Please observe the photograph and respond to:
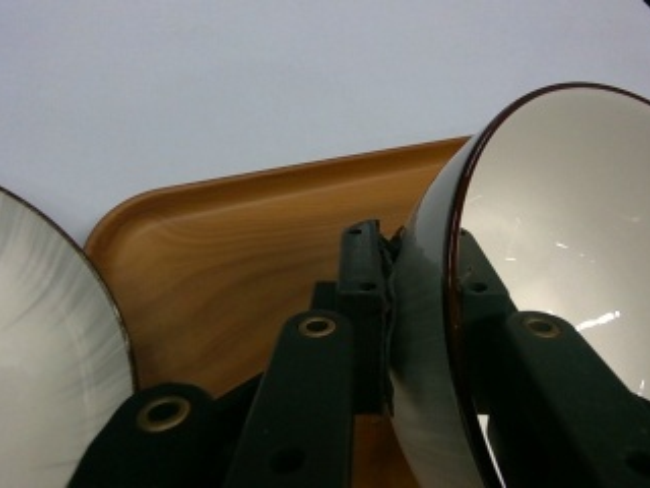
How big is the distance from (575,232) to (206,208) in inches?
5.97

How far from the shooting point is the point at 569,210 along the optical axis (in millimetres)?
163

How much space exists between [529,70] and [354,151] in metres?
0.193

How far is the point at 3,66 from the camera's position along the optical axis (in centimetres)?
20.7

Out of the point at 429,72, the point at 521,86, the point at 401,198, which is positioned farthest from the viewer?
the point at 521,86

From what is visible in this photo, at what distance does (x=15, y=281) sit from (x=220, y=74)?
145 mm

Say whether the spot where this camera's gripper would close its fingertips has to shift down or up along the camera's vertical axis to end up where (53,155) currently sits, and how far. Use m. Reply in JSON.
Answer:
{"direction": "up", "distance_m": 0.032}

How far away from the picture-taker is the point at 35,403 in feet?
0.452

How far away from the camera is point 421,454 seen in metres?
0.084

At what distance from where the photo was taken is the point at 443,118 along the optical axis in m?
0.273

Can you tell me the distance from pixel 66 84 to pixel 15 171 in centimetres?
5.3

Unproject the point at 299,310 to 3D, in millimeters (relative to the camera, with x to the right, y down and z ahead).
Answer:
(-10, 27, 181)

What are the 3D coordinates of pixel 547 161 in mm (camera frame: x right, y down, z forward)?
(79, -29, 151)

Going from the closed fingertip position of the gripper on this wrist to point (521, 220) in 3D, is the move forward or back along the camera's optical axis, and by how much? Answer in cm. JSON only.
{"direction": "forward", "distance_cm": 6.0}

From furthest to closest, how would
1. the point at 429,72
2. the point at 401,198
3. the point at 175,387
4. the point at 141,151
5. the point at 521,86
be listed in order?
the point at 521,86 > the point at 429,72 > the point at 401,198 > the point at 141,151 > the point at 175,387

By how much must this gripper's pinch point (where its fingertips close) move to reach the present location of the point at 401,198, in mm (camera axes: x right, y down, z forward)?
(26, -19, 118)

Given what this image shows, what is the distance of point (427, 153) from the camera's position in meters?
0.240

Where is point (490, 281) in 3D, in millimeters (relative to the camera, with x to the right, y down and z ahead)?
(32, 7, 83)

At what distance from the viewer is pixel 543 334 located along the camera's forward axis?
0.068m

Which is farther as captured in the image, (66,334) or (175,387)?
(66,334)

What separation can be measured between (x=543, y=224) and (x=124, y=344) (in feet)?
0.500

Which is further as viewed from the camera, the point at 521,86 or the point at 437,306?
the point at 521,86

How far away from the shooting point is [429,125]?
26.6cm

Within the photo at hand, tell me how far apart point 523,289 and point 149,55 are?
0.702 ft

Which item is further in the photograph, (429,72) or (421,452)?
(429,72)

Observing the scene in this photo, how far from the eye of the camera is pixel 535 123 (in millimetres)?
132

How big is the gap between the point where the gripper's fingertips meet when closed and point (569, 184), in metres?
0.094
